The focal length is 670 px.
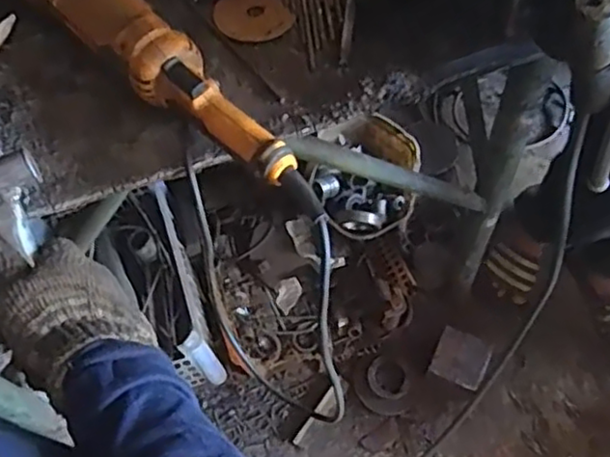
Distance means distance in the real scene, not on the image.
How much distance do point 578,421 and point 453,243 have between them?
420 mm

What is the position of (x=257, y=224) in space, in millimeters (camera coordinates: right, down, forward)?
(-96, -9, 1357)

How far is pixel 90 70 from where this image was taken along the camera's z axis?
0.598 metres

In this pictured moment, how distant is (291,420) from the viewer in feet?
4.288

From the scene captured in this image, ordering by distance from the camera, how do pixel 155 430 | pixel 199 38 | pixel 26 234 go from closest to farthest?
pixel 155 430 < pixel 26 234 < pixel 199 38

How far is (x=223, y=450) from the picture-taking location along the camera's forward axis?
380 mm

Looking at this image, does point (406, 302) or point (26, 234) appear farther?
point (406, 302)

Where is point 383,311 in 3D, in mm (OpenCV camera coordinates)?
(150, 159, 1269)

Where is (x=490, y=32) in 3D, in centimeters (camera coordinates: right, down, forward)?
(15.0, -15.8, 53.0)

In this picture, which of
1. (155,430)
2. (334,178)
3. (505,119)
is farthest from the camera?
(334,178)

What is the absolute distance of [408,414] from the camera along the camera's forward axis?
130.0 cm

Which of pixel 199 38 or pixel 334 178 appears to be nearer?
pixel 199 38

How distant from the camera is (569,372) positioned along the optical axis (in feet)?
4.310

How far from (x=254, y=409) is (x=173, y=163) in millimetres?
872

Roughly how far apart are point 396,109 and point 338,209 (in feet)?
1.300

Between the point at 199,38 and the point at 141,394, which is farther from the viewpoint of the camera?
the point at 199,38

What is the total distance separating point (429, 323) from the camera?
1335 millimetres

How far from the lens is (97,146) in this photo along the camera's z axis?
0.563m

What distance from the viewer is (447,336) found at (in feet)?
4.160

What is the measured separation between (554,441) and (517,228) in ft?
1.368

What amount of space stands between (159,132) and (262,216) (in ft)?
2.599

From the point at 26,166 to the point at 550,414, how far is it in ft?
3.642

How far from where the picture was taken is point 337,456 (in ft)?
4.227
